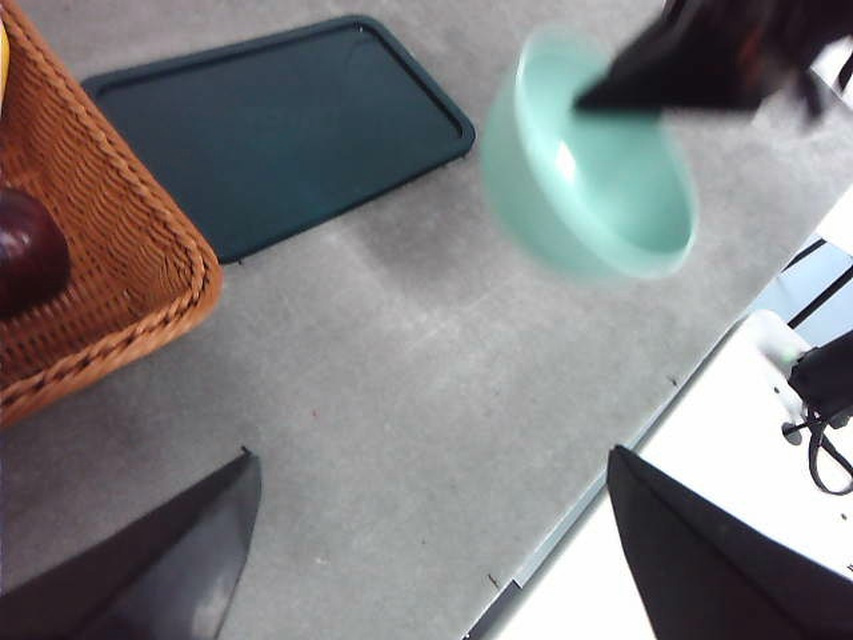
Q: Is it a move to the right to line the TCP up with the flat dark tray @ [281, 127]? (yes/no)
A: No
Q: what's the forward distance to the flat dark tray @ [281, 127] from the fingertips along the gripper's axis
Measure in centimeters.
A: Around 36.7 centimeters to go.
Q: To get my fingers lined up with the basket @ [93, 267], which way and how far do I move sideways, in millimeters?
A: 196 millimeters to the left, roughly.
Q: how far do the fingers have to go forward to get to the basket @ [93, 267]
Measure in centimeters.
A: 22.9 centimeters from the fingertips.
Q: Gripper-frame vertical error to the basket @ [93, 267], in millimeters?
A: The TCP, moving up or down in the gripper frame to center on the basket @ [93, 267], needs to go 21 millimeters down.
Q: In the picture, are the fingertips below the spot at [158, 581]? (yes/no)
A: No.
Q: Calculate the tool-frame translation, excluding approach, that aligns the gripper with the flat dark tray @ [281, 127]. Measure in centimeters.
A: It's 11.6 centimeters to the left and 4.8 centimeters up.
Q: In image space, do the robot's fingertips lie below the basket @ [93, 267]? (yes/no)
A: Yes.
